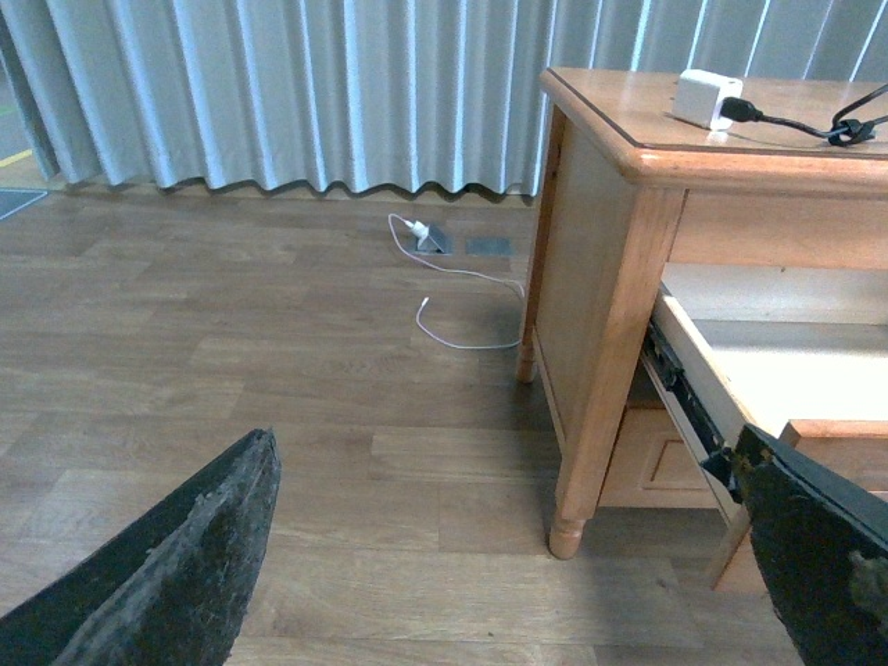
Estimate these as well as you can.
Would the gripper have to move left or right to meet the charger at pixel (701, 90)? right
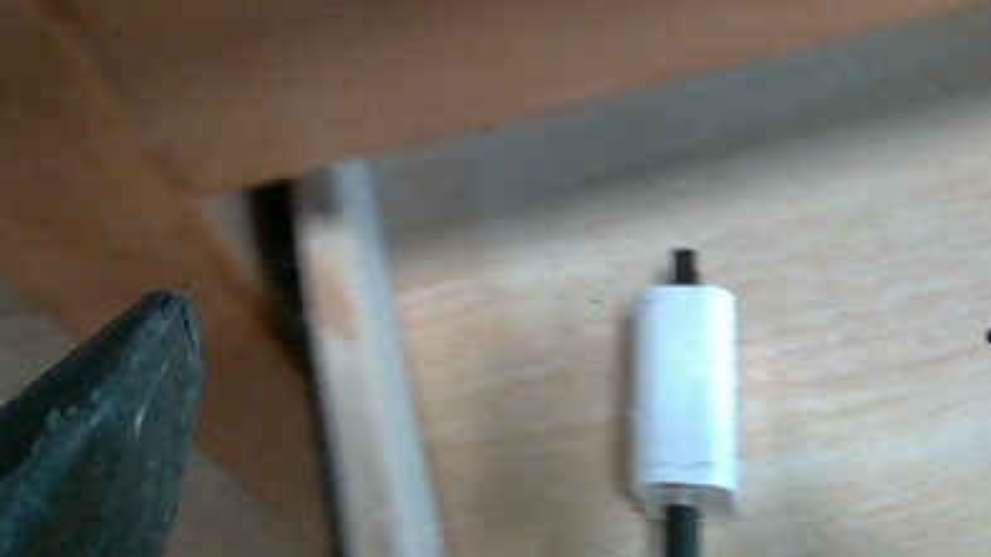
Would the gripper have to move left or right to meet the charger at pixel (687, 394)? right
